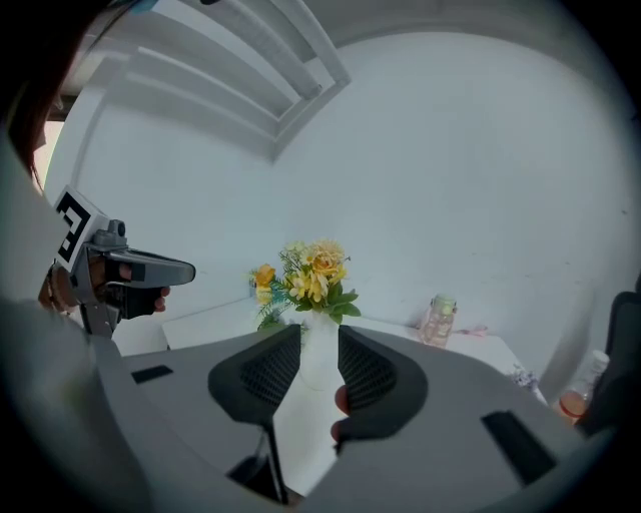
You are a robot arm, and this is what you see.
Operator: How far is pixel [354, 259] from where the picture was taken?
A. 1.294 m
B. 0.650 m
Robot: B.
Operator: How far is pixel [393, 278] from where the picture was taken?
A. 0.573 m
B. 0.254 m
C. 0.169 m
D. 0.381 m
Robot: A.
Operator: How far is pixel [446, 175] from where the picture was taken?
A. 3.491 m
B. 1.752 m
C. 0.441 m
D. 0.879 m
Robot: C.
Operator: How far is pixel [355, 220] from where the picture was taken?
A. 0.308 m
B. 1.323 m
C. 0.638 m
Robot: C.
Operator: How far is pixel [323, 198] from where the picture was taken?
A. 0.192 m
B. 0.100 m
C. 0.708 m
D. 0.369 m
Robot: C.
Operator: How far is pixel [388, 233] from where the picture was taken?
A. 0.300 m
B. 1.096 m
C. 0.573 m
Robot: C.
